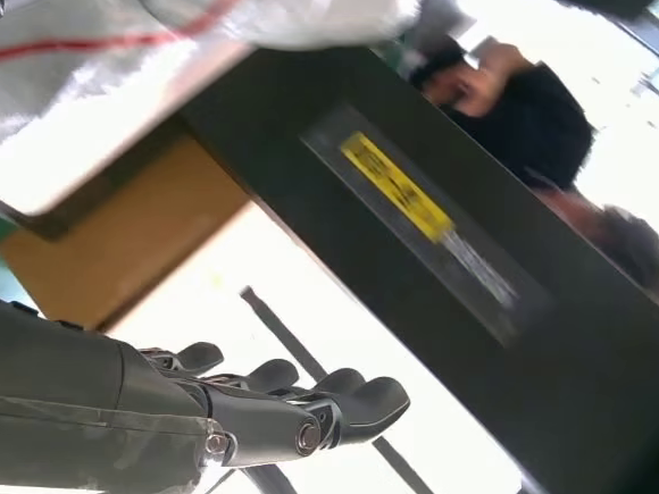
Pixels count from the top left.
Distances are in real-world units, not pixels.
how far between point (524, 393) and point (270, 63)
Approximately 0.306 meters.
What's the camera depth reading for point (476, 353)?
I'd say 0.333 meters.
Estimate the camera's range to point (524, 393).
It's roughly 0.326 meters from the lens.
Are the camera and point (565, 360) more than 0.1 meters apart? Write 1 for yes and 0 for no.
1
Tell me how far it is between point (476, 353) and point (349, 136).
It comes to 0.180 meters.
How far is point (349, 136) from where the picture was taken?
That's 0.377 meters.
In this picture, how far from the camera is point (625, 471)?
Estimated at 0.316 meters.
